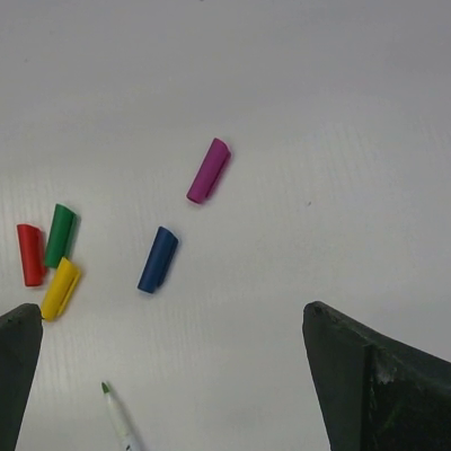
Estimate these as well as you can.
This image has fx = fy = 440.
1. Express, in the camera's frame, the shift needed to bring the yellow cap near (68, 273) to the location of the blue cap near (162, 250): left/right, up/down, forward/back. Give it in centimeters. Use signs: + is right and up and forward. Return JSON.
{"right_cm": 6.1, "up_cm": 1.4, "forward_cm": -0.8}
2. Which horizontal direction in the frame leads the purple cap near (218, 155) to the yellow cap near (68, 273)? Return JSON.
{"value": "left"}
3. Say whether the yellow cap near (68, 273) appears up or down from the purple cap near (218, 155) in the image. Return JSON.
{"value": "down"}
